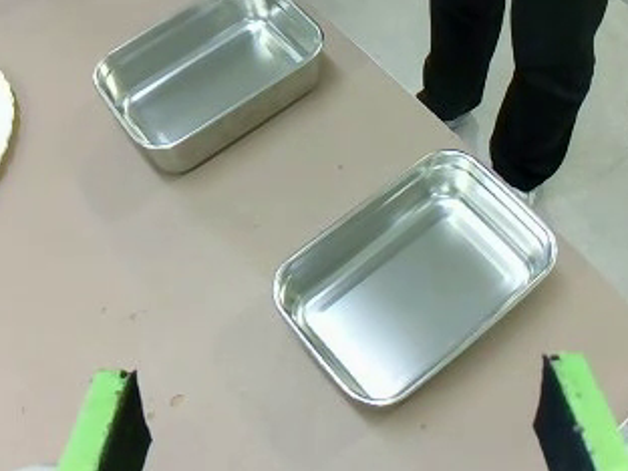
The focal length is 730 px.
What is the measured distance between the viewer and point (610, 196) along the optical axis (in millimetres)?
1546

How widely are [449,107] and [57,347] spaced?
3.949 ft

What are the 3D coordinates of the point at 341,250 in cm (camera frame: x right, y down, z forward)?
(2.0, 1.1, 54.1)

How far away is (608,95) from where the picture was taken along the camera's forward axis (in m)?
1.660

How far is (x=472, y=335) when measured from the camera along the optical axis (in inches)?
19.32

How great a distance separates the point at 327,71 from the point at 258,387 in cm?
29.5

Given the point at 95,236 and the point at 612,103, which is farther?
the point at 612,103

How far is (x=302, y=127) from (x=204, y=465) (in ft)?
0.970

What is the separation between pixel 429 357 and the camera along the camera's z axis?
0.528 m

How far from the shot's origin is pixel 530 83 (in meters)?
1.213

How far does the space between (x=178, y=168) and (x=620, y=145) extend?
1.308 m

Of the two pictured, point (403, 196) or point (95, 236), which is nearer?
point (403, 196)

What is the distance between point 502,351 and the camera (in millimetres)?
525

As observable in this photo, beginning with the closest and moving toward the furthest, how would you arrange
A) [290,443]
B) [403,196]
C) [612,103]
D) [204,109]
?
[290,443]
[403,196]
[204,109]
[612,103]

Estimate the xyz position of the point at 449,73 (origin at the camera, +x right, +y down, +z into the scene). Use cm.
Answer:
(28.7, -33.8, 148.5)

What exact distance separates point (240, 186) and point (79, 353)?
191mm

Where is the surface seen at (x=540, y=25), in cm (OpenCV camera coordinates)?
(35.6, -32.5, 106.8)

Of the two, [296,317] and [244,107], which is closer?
[296,317]

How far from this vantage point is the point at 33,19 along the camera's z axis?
0.724 m

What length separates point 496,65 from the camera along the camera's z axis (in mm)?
1766

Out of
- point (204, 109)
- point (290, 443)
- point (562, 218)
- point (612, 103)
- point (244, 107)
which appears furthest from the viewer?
point (612, 103)

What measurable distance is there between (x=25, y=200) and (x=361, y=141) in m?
0.305

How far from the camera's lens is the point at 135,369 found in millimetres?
542
